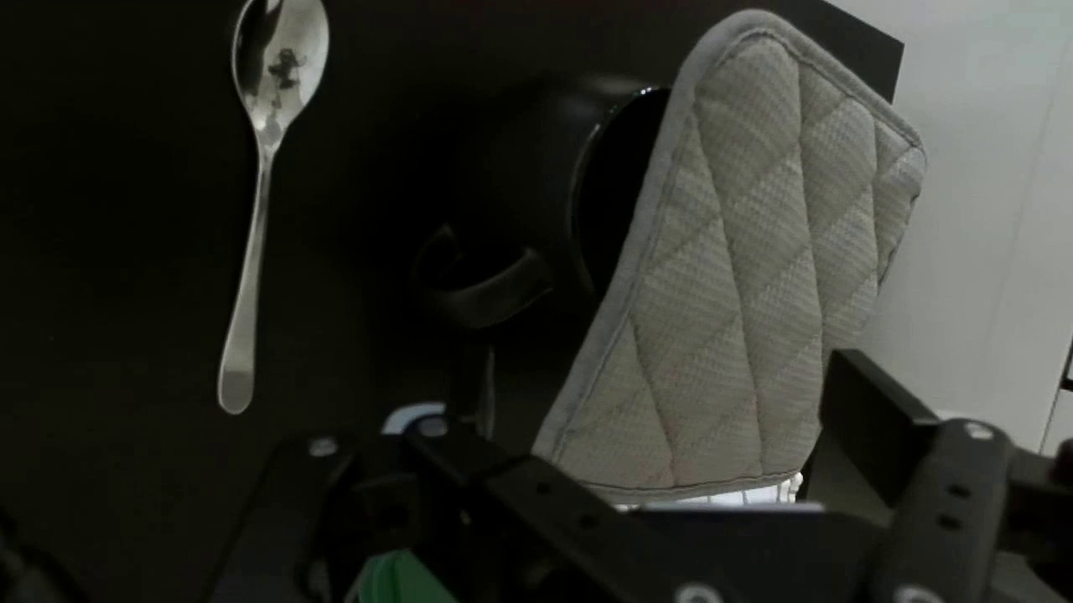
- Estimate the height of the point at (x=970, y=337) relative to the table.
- 6.6 centimetres
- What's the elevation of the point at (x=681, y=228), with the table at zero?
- 11.9 centimetres
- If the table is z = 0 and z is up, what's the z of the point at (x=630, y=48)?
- 0.0 centimetres
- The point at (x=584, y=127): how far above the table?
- 9.8 centimetres
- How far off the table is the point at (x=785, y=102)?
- 12.4 centimetres
